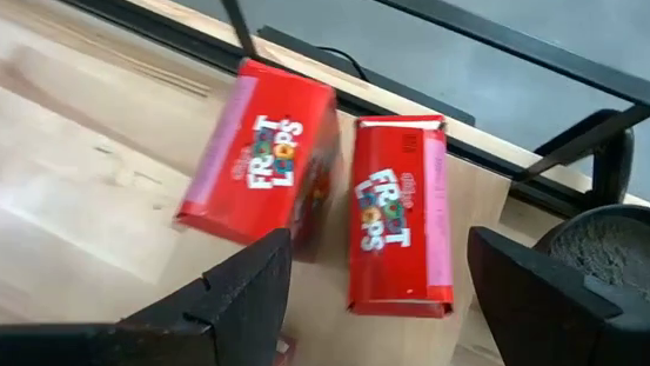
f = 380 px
**I need to know: is point (x=294, y=115) nearer the camera than point (x=106, y=15) is?
[A] Yes [B] No**
[A] Yes

**Estimate the camera's range to point (x=634, y=285).
[A] 343mm [B] 75mm [C] 124mm [D] 207mm**
[D] 207mm

**How much more distant from the viewpoint is point (x=290, y=350) than point (x=372, y=231)?
[A] 105mm [B] 215mm [C] 51mm**
[A] 105mm

**I need to know: is point (x=500, y=148) nearer the camera than point (x=409, y=142) is?
[A] No [B] Yes**
[A] No

**Estimate the true distance between point (x=409, y=142) and point (x=294, y=115).
[A] 25mm [B] 46mm**
[B] 46mm

